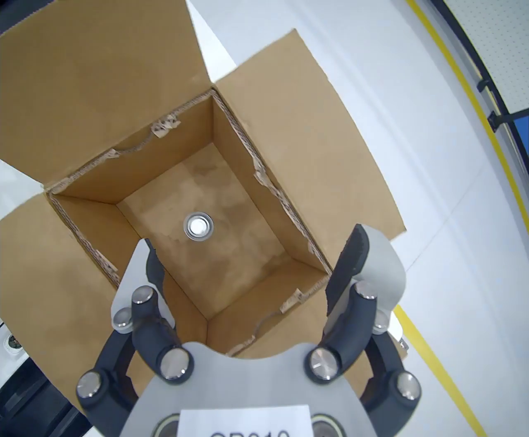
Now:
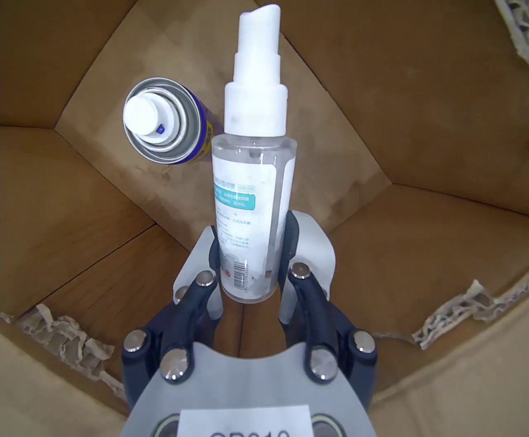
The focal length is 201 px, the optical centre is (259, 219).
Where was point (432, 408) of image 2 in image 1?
[287, 333]
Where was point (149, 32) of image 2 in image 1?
[185, 170]
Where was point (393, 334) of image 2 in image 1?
[277, 310]
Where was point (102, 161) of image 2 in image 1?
[140, 225]
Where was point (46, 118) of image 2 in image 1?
[116, 198]
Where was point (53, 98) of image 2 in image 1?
[126, 190]
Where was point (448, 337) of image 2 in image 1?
[292, 306]
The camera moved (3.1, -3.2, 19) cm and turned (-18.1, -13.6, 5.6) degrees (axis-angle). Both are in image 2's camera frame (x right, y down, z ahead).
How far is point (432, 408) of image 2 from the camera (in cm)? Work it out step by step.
In image 1: (287, 333)
Lens distortion: too large to triangulate
Depth by eye ≈ 8.2 cm
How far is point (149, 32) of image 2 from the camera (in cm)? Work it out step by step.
In image 1: (185, 170)
Lens distortion: too large to triangulate
Depth by eye ≈ 16.1 cm
